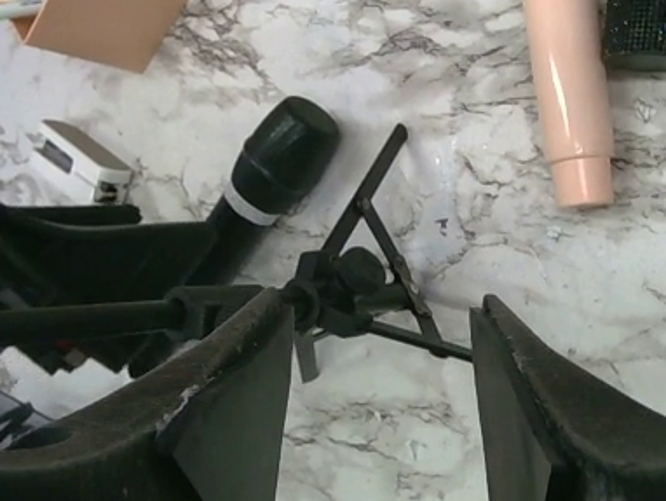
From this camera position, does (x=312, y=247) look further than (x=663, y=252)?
Yes

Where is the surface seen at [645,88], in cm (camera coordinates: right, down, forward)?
(14.1, -7.3, 29.1)

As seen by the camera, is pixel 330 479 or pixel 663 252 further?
pixel 330 479

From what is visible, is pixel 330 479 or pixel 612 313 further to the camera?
pixel 330 479

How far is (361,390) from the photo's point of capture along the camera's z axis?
1.278ft

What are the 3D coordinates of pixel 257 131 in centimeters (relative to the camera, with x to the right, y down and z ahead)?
(-4.2, -6.7, 38.8)

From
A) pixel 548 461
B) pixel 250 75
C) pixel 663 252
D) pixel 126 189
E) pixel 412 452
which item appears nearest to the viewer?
pixel 548 461

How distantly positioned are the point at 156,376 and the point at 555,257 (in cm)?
25.3

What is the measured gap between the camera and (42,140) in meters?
0.610

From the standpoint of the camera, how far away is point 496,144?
0.339 meters

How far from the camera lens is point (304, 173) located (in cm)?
38.6

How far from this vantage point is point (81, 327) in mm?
215

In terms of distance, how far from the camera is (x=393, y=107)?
1.243 ft

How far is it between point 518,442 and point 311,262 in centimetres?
20.8

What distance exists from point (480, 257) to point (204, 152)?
222 millimetres

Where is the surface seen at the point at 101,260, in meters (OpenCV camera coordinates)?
(-0.103, 0.004, 0.319)

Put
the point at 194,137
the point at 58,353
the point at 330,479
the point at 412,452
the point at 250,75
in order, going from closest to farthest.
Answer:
the point at 58,353 < the point at 412,452 < the point at 330,479 < the point at 250,75 < the point at 194,137

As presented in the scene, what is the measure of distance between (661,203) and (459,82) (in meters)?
0.122

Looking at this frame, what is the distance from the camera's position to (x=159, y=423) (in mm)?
84

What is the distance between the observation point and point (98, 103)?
55.8 cm

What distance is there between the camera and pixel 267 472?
0.127 m

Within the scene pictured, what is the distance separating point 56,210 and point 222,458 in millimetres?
333

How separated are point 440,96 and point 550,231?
9.5cm
